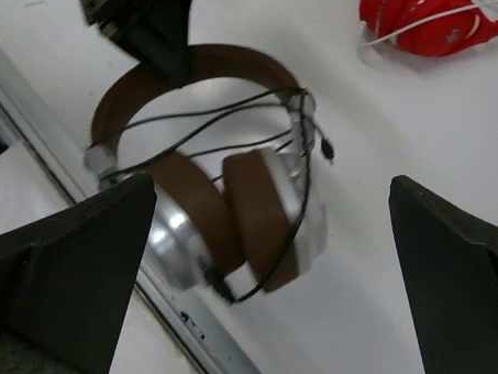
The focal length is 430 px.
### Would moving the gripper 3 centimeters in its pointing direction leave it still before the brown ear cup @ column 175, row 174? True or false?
true

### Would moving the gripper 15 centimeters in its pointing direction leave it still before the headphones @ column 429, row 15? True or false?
true

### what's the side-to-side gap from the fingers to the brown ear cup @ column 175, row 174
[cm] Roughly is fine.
left 5 centimeters

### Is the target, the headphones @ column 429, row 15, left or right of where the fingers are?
right

